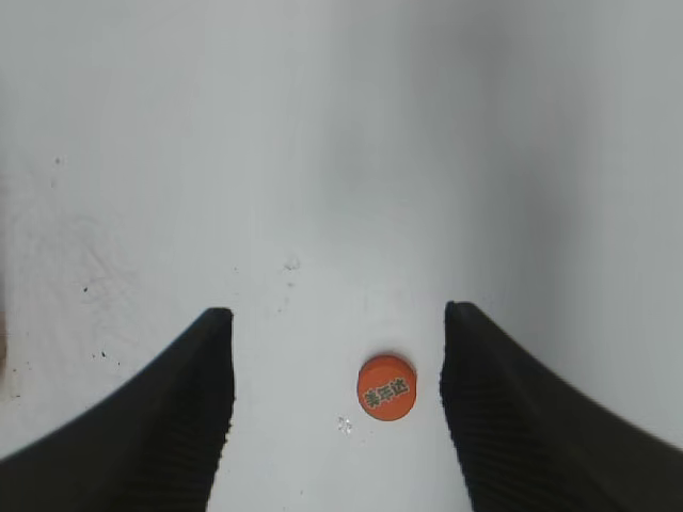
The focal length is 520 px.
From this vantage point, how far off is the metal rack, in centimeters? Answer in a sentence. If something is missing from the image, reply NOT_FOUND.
NOT_FOUND
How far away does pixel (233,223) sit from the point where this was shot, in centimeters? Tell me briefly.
Looks like 26.7 cm.
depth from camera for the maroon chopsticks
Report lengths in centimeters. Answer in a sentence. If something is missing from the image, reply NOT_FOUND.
NOT_FOUND
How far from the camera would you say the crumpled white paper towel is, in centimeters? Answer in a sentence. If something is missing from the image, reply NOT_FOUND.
NOT_FOUND
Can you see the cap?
Yes.
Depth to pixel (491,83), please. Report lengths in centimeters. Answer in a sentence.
It's 24.6 cm away.
